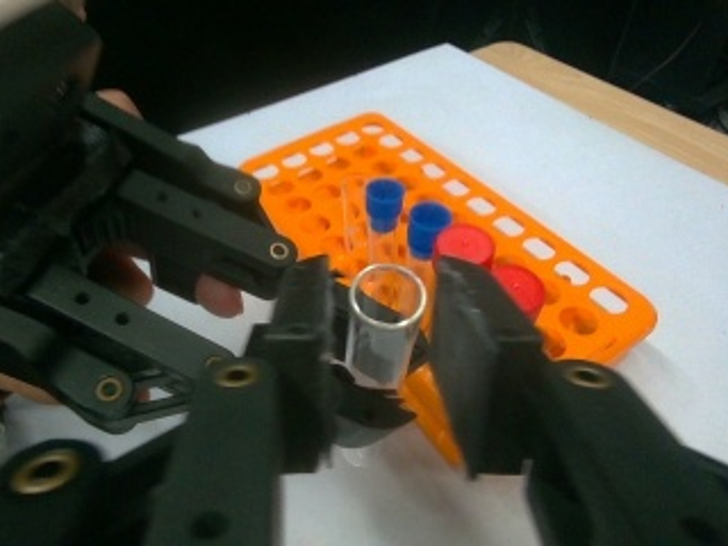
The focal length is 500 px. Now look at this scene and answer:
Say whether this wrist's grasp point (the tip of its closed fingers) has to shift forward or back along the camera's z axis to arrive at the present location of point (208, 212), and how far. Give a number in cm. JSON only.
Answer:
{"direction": "forward", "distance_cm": 1.9}

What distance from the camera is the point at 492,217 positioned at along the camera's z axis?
0.294 metres

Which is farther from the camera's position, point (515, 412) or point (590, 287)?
point (590, 287)

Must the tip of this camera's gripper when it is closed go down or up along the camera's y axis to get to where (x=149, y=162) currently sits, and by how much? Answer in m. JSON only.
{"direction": "up", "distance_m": 0.038}

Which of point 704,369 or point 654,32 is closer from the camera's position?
point 704,369

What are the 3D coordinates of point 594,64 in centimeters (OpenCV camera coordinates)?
(64.2, -58.2, 141.6)

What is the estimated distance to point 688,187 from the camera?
1.250 feet

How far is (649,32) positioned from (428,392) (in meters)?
1.467

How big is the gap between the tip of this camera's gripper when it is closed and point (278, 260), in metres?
0.033

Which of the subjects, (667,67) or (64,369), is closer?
(64,369)

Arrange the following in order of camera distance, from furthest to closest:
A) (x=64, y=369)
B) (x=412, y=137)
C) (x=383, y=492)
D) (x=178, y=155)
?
1. (x=412, y=137)
2. (x=383, y=492)
3. (x=178, y=155)
4. (x=64, y=369)

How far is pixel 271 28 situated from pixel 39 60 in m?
1.055

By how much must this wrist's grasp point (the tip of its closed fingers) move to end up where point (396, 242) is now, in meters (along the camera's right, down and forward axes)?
(0.012, -0.020, 0.103)

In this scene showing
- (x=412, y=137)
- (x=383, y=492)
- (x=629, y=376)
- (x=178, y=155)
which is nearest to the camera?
(x=178, y=155)

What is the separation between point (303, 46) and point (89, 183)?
110.7 centimetres

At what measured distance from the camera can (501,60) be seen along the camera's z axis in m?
0.575

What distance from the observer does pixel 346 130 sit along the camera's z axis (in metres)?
0.366

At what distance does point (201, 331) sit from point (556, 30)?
1.470 m

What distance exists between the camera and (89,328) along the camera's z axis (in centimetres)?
10.5

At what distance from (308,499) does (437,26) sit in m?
1.422

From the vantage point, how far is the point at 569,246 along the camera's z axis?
27.5 cm

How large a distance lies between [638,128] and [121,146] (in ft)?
1.559

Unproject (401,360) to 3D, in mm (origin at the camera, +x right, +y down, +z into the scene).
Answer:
(10, 23, 130)

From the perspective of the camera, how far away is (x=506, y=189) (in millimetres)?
386

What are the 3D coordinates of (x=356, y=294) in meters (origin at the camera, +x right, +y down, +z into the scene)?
(-0.002, 0.006, 0.127)

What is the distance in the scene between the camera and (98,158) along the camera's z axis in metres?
0.123

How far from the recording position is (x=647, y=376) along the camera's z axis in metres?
0.276
